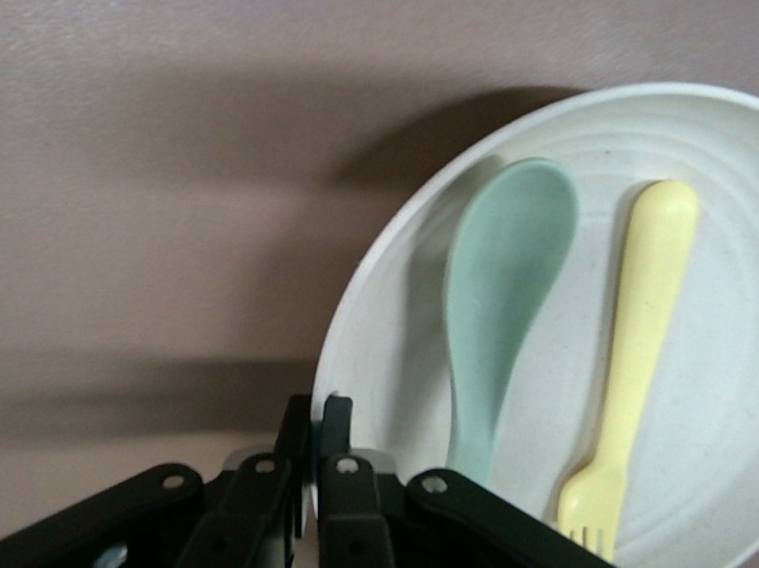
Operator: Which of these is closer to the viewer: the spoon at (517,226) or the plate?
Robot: spoon
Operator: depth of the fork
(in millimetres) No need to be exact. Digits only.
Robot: 168
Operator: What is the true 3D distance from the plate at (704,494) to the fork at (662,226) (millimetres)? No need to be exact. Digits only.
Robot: 117
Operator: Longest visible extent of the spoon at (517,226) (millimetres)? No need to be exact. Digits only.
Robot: 81
